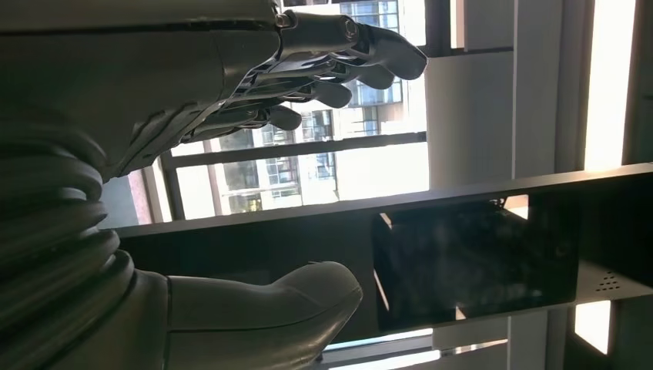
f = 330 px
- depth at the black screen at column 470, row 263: 30.0 cm.
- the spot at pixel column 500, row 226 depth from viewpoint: 29.2 cm.
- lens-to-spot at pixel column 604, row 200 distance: 28.5 cm.
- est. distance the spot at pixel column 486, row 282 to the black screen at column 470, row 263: 2.5 cm.
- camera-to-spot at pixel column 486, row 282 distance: 30.4 cm.
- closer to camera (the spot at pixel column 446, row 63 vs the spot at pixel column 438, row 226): The spot at pixel column 438, row 226.
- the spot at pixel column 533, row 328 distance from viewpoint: 134.0 cm.
